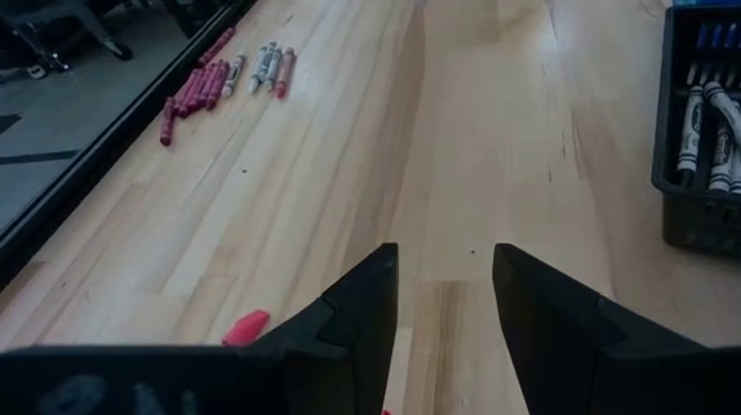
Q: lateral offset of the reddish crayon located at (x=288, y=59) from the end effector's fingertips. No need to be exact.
Left 0.14 metres
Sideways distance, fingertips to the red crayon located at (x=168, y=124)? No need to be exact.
Left 0.24 metres
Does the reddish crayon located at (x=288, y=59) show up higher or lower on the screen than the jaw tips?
Higher
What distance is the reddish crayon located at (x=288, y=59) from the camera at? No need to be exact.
0.43 metres
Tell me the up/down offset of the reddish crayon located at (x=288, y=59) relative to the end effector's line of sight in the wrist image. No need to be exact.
Up 0.04 metres
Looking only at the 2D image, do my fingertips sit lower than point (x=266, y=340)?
No
